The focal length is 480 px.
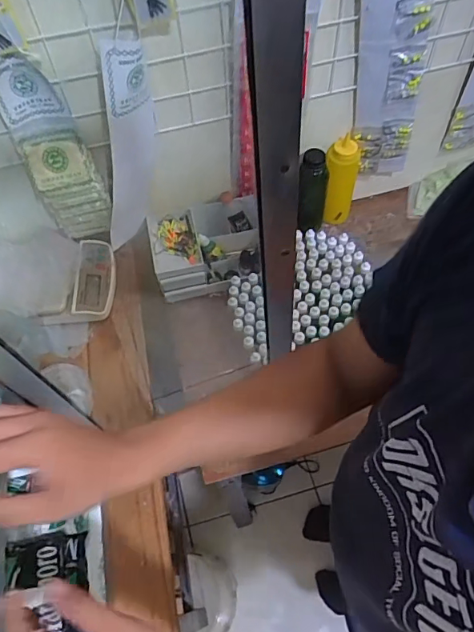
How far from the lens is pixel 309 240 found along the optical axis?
93.6 centimetres

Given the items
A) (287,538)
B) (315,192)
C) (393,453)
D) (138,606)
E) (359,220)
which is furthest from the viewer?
(287,538)

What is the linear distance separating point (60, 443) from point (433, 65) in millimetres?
791

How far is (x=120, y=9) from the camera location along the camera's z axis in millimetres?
598

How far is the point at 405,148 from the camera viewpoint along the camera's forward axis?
2.845 feet

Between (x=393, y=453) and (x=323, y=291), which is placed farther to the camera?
(x=323, y=291)

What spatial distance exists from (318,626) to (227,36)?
1367 millimetres

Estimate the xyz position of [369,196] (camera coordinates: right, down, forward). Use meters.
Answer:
(0.285, -0.258, 1.037)

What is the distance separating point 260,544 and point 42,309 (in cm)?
96.5

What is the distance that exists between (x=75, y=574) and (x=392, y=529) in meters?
0.403

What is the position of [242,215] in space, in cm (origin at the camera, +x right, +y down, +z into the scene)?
(1.0, -19.4, 92.9)

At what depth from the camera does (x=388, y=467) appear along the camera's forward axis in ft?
1.165

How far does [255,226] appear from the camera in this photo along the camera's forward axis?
946 millimetres

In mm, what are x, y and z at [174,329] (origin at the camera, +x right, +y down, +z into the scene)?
(-116, 24, 888)

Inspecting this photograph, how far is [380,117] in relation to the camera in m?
0.816

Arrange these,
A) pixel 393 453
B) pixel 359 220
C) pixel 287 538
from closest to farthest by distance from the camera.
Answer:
pixel 393 453
pixel 359 220
pixel 287 538

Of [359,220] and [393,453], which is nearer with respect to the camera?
[393,453]

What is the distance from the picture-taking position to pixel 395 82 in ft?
2.450

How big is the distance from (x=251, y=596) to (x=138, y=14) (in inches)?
52.54

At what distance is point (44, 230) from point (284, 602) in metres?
1.120

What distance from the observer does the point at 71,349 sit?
0.793 metres

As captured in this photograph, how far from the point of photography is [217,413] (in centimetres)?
43.7

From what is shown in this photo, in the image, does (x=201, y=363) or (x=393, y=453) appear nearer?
(x=393, y=453)
